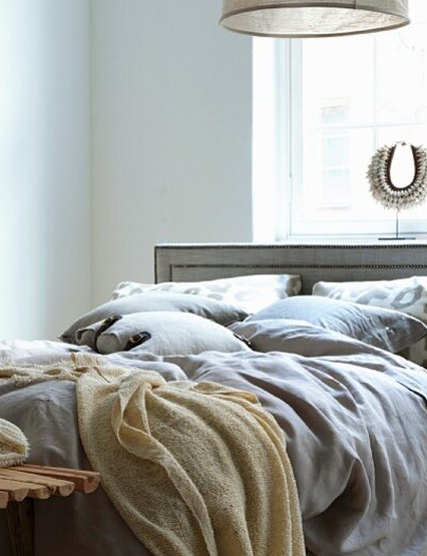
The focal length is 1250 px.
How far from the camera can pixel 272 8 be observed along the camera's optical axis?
2.94 metres

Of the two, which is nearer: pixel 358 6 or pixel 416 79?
pixel 358 6

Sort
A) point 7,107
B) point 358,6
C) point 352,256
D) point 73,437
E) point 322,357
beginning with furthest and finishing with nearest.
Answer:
point 7,107 > point 352,256 > point 322,357 > point 358,6 > point 73,437

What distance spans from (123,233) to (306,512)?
327cm

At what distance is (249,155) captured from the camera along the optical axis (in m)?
5.29

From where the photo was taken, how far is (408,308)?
156 inches

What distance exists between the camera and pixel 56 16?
18.3ft

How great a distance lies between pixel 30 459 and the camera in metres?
2.32

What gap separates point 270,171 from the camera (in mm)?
5443

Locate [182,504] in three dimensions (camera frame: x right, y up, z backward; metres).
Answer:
(-0.06, -0.41, -2.27)

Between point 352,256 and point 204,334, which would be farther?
point 352,256

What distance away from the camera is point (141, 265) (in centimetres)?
565

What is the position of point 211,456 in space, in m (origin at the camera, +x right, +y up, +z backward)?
(0.00, -0.33, -2.35)

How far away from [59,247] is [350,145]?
53.9 inches

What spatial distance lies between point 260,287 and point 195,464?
2.08m

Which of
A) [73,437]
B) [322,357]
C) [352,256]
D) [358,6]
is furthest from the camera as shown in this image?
[352,256]

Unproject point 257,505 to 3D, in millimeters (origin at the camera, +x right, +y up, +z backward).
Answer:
(84, -433, -2384)

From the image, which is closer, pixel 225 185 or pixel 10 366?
pixel 10 366

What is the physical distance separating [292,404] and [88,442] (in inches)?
22.0

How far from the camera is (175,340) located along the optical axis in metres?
3.38

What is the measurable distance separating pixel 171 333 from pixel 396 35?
2.26 meters

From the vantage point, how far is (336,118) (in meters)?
5.33

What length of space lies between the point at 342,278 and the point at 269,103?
1.25 m
